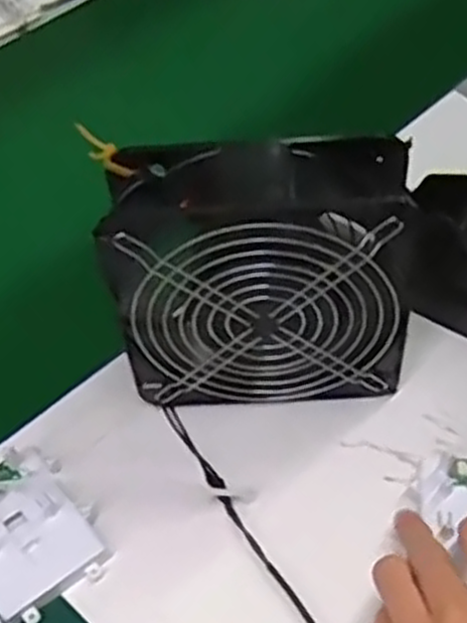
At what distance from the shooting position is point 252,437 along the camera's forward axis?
455mm

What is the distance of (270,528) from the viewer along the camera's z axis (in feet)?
1.355

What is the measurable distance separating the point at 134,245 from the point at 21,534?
0.165 metres

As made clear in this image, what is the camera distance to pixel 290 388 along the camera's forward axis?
0.456 meters

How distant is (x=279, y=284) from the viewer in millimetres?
395

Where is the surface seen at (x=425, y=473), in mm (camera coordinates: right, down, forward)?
(100, 85, 417)

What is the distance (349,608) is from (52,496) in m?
0.164

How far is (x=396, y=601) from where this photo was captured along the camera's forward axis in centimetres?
33.4

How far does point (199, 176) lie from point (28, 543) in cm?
20.7

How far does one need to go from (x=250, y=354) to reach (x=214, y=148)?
0.111 metres

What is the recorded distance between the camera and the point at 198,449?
1.485 ft

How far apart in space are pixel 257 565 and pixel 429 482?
0.099m

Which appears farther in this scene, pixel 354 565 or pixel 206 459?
pixel 206 459

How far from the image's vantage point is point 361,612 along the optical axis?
14.83 inches

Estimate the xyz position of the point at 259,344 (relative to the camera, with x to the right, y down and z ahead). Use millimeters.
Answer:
(14, 18, 428)

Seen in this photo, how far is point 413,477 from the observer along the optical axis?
423 mm

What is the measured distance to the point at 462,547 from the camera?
0.348 metres

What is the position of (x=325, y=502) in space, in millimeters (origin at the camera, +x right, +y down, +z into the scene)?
(49, 102, 423)

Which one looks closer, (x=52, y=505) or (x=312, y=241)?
(x=312, y=241)

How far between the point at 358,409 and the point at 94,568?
0.172 metres

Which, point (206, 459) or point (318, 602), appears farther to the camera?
point (206, 459)
